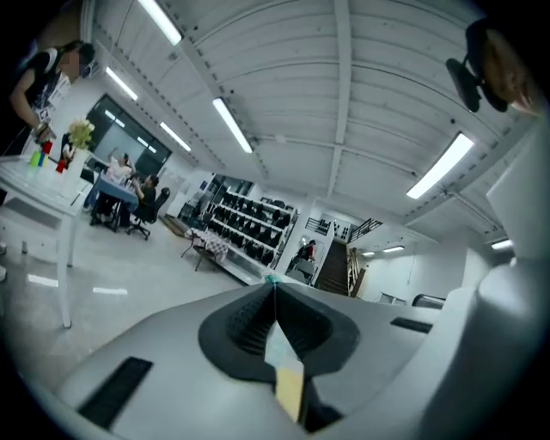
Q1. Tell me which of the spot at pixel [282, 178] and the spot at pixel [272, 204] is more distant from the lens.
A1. The spot at pixel [282, 178]

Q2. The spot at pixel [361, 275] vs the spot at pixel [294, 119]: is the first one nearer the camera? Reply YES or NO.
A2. NO

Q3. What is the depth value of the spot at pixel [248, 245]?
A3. Roughly 2.76 metres

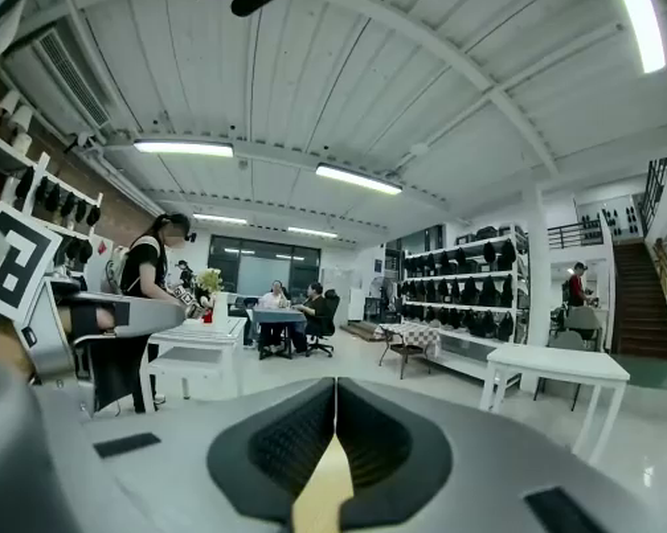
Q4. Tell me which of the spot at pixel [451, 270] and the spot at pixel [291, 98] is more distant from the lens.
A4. The spot at pixel [451, 270]

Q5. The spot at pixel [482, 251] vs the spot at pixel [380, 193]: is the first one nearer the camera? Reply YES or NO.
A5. YES

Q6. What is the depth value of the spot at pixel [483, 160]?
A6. Roughly 2.15 metres

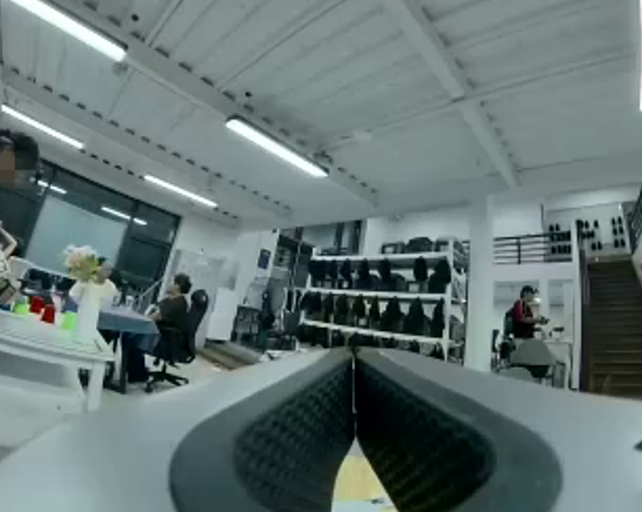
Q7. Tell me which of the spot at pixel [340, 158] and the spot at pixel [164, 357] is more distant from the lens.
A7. The spot at pixel [340, 158]

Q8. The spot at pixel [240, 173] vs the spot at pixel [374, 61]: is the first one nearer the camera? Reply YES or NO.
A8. NO

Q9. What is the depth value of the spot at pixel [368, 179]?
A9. Roughly 4.09 metres

